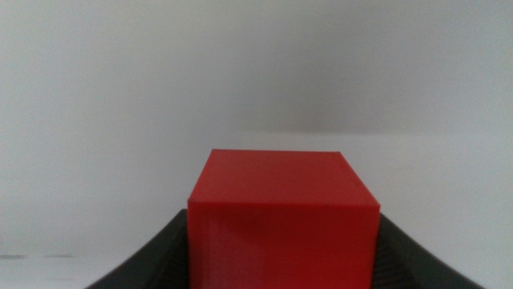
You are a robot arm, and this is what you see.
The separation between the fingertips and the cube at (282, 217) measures 0.018 meters.
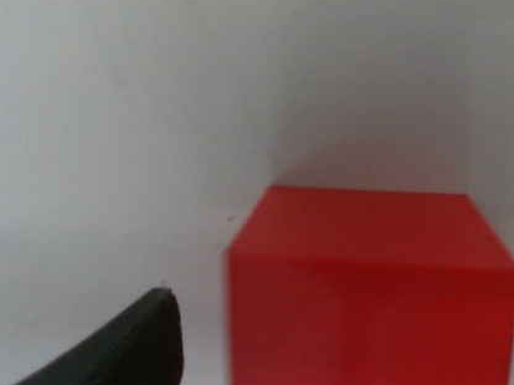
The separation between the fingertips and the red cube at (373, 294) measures 0.020 meters.
